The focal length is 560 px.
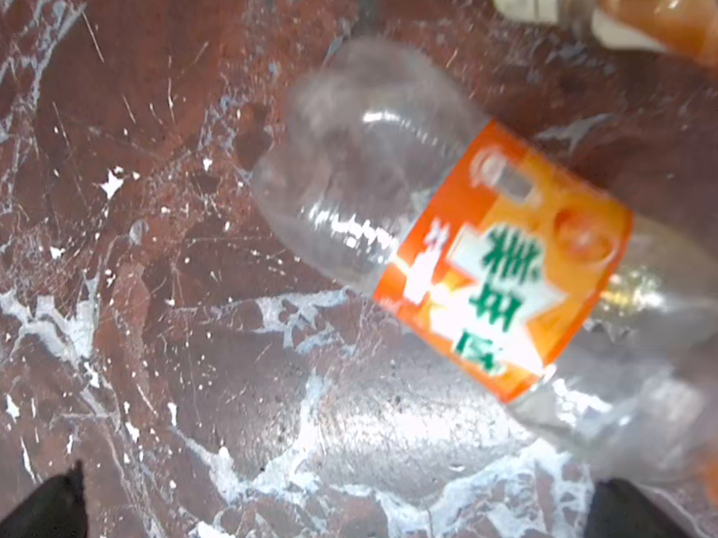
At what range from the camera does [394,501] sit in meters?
0.229

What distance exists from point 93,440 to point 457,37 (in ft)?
0.807

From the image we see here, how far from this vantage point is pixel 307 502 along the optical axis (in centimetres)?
24.5

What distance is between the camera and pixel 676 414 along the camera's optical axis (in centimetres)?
13.0

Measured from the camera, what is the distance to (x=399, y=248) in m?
0.136

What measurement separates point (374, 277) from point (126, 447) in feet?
0.631

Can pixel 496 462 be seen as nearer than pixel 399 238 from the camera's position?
No

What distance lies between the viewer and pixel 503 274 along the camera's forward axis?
0.130m

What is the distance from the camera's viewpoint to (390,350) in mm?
212

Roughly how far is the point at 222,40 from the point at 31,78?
0.104 m

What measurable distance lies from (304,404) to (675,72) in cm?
16.9

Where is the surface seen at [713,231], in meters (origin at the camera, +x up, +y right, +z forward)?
(0.011, 0.101, 0.165)

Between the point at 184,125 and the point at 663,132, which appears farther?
the point at 184,125

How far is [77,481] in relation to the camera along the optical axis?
29.5 cm

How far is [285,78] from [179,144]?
0.055m

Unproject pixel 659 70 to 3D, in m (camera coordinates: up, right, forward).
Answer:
(0.054, 0.085, 0.157)

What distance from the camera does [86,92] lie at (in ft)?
0.753

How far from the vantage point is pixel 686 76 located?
15.6cm

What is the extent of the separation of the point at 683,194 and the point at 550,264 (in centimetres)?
6.6

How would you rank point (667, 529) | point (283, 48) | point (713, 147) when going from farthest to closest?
point (283, 48), point (713, 147), point (667, 529)

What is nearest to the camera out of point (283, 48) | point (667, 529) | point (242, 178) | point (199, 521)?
point (667, 529)

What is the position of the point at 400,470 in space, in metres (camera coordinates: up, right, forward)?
(-0.069, 0.015, 0.225)

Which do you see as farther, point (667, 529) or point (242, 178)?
point (242, 178)
